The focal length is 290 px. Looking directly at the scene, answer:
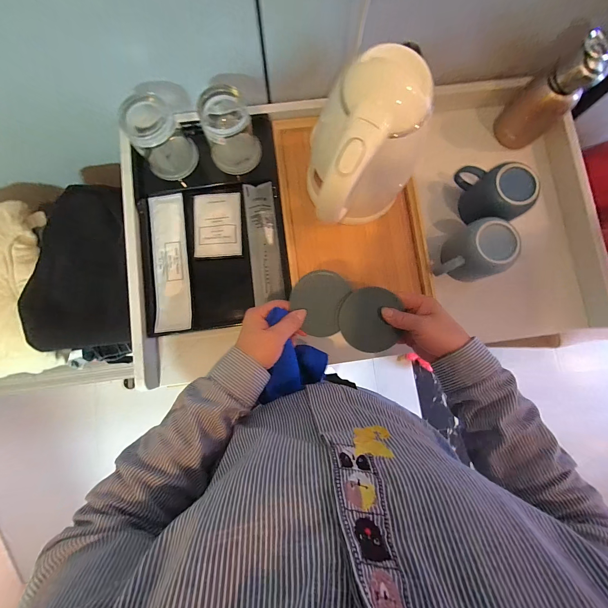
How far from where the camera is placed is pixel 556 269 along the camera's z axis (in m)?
0.461

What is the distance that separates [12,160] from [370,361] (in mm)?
1192

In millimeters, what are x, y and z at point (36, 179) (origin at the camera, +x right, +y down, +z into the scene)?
(-628, -293, 675)

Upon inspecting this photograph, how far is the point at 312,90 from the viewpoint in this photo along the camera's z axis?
1.447 feet

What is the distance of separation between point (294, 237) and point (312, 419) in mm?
267

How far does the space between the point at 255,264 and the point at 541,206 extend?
47.3 centimetres

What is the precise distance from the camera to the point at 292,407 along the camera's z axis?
354 mm

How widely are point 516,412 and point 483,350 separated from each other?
66mm

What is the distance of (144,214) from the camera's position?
43.8 cm

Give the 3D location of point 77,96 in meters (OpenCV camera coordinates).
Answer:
(-0.535, -0.491, 0.680)

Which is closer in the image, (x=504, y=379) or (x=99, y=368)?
(x=504, y=379)

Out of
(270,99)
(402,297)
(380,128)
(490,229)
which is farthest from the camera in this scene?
(270,99)

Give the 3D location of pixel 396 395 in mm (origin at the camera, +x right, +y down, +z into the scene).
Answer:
(365, 359, 1130)

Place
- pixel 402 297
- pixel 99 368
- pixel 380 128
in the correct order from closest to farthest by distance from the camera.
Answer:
pixel 380 128 → pixel 402 297 → pixel 99 368

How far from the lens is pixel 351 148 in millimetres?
274

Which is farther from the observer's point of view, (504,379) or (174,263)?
(174,263)

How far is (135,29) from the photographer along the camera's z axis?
2.067 feet

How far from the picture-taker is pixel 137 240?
0.427 meters

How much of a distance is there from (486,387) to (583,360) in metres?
1.370

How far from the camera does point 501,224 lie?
0.395 metres

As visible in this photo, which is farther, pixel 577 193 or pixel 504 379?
pixel 577 193

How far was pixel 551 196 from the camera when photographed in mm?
464

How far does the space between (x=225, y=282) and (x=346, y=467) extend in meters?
0.356
